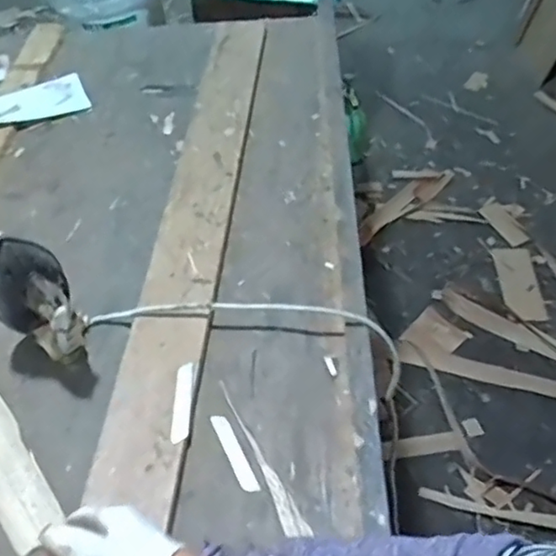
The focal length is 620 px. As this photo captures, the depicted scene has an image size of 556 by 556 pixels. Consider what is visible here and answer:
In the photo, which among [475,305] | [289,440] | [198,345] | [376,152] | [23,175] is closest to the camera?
[289,440]

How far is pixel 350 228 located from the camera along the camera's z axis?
930mm

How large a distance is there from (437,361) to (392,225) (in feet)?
1.725

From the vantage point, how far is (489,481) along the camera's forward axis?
1537 millimetres

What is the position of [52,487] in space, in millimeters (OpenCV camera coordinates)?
(-263, 245, 709)

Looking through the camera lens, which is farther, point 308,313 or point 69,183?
point 69,183

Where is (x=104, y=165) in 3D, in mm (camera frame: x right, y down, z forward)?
(-312, -203, 1104)

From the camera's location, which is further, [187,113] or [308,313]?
[187,113]

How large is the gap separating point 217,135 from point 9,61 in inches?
23.71

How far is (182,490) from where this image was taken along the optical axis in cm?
70.2

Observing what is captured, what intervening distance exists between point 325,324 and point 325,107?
20.08 inches

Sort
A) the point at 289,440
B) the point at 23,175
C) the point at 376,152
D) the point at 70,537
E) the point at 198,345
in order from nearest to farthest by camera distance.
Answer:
the point at 70,537, the point at 289,440, the point at 198,345, the point at 23,175, the point at 376,152

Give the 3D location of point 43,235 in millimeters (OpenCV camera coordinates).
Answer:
(-383, -69, 995)

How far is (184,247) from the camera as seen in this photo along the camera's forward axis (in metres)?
0.922

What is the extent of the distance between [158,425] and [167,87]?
776 mm

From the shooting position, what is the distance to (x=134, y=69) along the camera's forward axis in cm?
134.2

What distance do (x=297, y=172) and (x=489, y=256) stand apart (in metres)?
1.184

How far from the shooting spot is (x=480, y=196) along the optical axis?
2.248 meters

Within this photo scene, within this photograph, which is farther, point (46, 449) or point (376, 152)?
point (376, 152)

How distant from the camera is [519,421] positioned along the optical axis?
1.637 meters

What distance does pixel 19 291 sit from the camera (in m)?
0.718

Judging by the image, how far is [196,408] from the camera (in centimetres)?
76.5

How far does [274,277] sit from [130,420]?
290 mm
